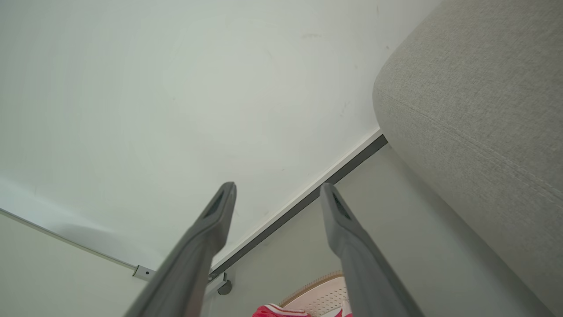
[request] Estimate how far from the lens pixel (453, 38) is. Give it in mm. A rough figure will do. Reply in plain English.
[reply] Its depth is about 257mm.
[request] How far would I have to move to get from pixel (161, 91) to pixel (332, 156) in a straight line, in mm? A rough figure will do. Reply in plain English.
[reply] They're about 576mm apart.
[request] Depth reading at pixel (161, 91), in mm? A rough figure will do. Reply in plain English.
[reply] Estimated at 609mm.
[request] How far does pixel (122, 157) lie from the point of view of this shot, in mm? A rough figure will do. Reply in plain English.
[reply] I'd estimate 720mm.
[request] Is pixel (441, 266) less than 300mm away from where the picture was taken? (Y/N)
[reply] N
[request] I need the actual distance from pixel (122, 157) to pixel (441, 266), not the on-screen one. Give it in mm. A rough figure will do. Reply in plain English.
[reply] Best guess: 955mm.
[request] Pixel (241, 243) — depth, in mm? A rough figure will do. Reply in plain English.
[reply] About 990mm.
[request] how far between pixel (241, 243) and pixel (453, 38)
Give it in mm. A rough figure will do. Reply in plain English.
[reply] The distance is about 965mm.
